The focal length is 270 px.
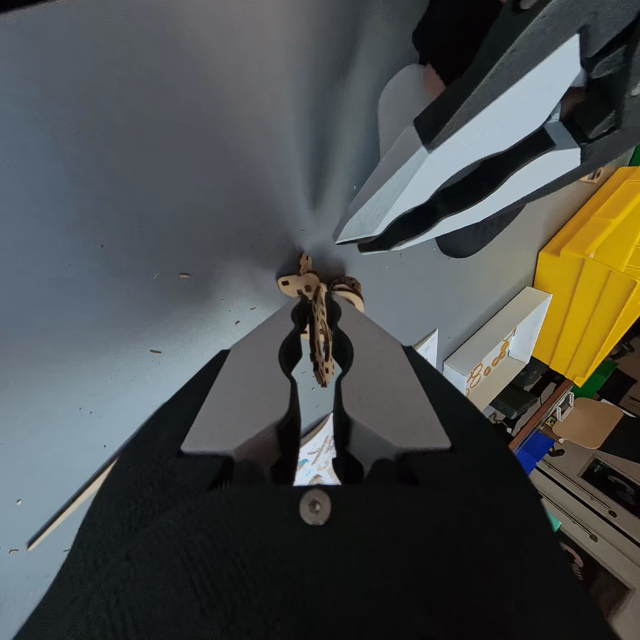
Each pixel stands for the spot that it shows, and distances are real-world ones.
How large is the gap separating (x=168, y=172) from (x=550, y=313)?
522 millimetres

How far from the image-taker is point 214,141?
114 mm

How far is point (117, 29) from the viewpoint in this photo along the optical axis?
8.7 cm

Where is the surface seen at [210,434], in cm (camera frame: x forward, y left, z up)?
(6.7, 2.7, -2.9)

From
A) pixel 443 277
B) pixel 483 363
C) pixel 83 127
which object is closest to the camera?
pixel 83 127

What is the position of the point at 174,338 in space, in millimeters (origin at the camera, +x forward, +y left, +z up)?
(142, 77, -10)

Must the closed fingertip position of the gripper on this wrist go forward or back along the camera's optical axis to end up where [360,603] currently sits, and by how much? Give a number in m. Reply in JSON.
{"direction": "back", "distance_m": 0.114}

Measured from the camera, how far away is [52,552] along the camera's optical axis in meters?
0.16

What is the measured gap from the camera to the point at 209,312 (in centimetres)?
14.7

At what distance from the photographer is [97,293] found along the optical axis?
0.12m

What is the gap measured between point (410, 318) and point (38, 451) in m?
0.27

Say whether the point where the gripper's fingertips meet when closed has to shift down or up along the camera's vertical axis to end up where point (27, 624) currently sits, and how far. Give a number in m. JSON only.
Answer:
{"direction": "down", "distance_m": 0.060}

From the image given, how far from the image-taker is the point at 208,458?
62 mm

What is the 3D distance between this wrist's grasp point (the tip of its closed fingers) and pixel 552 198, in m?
0.34

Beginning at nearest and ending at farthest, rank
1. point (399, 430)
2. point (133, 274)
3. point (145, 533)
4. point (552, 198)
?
point (145, 533), point (399, 430), point (133, 274), point (552, 198)

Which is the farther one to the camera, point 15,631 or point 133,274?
point 15,631

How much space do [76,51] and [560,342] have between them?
1.971 ft

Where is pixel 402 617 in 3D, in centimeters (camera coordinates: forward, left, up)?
(3.8, -1.2, -4.3)

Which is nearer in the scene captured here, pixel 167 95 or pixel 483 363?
pixel 167 95

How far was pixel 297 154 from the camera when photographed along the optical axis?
135 millimetres

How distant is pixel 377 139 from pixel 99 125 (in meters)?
0.13

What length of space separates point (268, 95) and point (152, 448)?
0.14 metres

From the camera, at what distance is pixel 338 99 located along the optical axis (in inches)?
5.27

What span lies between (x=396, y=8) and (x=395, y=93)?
0.05 m

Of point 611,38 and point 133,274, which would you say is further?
point 133,274

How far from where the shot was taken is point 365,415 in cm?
7.2

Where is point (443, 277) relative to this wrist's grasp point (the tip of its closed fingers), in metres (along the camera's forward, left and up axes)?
(0.109, -0.122, 0.028)
